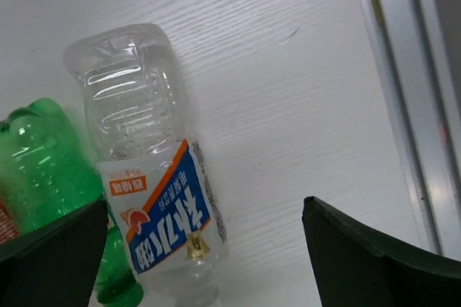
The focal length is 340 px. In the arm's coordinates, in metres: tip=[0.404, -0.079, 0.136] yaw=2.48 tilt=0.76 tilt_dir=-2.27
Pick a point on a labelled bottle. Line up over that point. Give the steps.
Labelled bottle: pixel (159, 194)
Where the gripper would land: (205, 186)
Gap right in the picture ≈ -0.026 m
Gap up in the picture ≈ -0.002 m
Picture right, in the arm's axes = (cos(yaw), sin(yaw)) = (cos(2.48), sin(2.48)) = (-0.789, 0.614)
Picture up, in the arm's axes = (-sin(yaw), cos(yaw)) = (-0.614, -0.789)
Move = gap right × picture right + gap up × picture up = -0.026 × (-0.789, 0.614) + (-0.002) × (-0.614, -0.789) = (0.022, -0.014) m
Goal = tip + move = (0.404, -0.079) + (0.022, -0.014) = (0.426, -0.093) m
Distance to move = √(0.022² + (-0.014)²) = 0.026 m
Lined up before moving (within 0.02 m)? 0.026 ≥ 0.02, so no
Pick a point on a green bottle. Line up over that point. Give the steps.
Green bottle: pixel (26, 156)
Where the gripper would land: (205, 186)
Gap right in the picture ≈ -0.102 m
Gap up in the picture ≈ 0.018 m
Picture right, in the arm's axes = (cos(yaw), sin(yaw)) = (cos(2.48), sin(2.48)) = (-0.789, 0.614)
Picture up, in the arm's axes = (-sin(yaw), cos(yaw)) = (-0.614, -0.789)
Move = gap right × picture right + gap up × picture up = -0.102 × (-0.789, 0.614) + 0.018 × (-0.614, -0.789) = (0.069, -0.077) m
Goal = tip + move = (0.404, -0.079) + (0.069, -0.077) = (0.473, -0.156) m
Distance to move = √(0.069² + (-0.077)²) = 0.103 m
Lined up before moving (within 0.02 m)? 0.103 ≥ 0.02, so no
